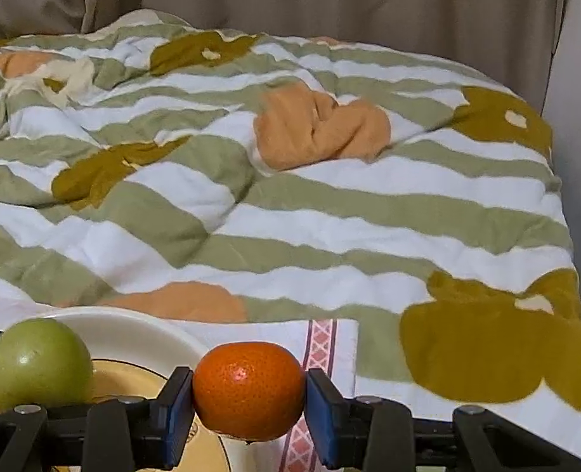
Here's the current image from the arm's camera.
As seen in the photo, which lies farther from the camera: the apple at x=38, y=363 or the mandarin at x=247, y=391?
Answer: The apple is more distant.
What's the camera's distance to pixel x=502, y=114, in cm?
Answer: 82.4 cm or so.
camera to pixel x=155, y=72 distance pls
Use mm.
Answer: 958 mm, roughly.
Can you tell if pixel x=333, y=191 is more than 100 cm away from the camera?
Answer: No.
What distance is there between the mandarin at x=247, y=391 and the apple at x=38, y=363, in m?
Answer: About 0.116 m, straight-line.
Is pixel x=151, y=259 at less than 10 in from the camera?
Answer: No.
